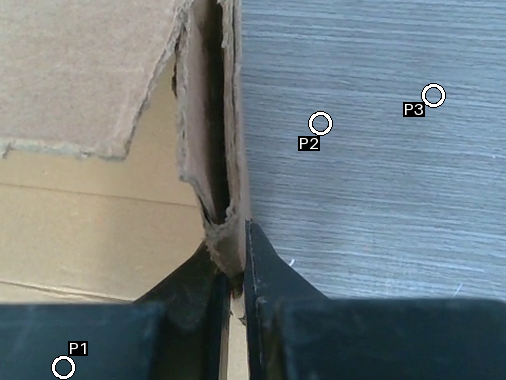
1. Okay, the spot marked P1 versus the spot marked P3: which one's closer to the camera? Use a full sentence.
Between the spot marked P1 and the spot marked P3, the one more in the foreground is the spot marked P1.
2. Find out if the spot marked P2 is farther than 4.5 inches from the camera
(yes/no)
Yes
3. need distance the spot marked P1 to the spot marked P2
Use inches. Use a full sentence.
The vector from the spot marked P1 to the spot marked P2 has a length of 9.1 inches.
